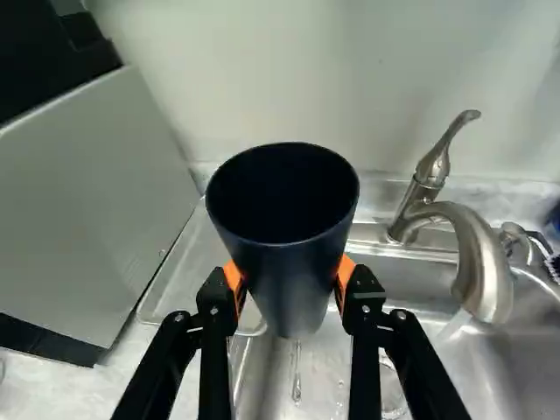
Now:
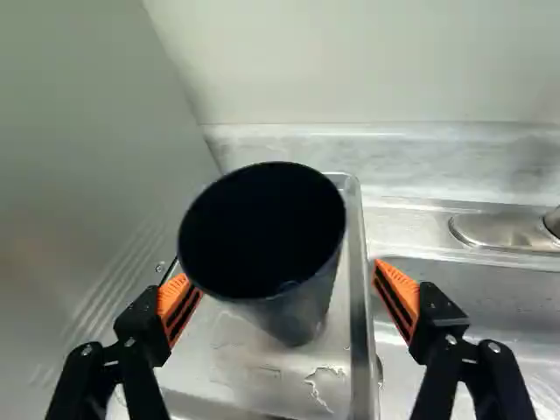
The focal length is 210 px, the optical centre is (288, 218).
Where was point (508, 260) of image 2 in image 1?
[364, 249]
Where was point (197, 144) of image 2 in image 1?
[185, 178]
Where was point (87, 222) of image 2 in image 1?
[129, 225]
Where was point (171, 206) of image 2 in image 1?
[168, 216]
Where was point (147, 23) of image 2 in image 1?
[159, 117]
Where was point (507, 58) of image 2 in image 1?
[358, 138]
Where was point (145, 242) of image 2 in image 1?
[154, 237]
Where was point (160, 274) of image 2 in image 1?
[161, 257]
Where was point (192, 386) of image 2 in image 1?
hidden
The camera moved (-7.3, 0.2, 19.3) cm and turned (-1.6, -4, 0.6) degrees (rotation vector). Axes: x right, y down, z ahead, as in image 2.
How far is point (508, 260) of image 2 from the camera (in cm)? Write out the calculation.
In image 1: (364, 249)
Lens distortion: small
With the camera's turn undone = (364, 249) rotated by (1.6, 4, -0.6) degrees = (381, 243)
Parallax in x = 381 − 508 = -127 px
Pixels from centre = 381 − 288 = 93 px
Depth = (focal length × move right − pixels from centre × move ahead) ÷ parallax = (210 × (-7.3) − 93 × 19.3) ÷ (-127) = (-1533 − 1794.9) ÷ (-127) = -3327.9 ÷ (-127) = 26.2 cm
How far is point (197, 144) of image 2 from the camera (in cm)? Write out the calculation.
In image 1: (185, 178)
Lens distortion: small
With the camera's turn undone = (185, 178) rotated by (1.6, 4, -0.6) degrees = (202, 174)
Parallax in y = 174 − 144 = 30 px
Pixels from centre = 174 − 218 = -44 px
Depth = (focal length × move down − pixels from centre × move ahead) ÷ parallax = (210 × 0.2 − (-44) × 19.3) ÷ 30 = (42 − (-849.2)) ÷ 30 = 891.2 ÷ 30 = 29.7 cm
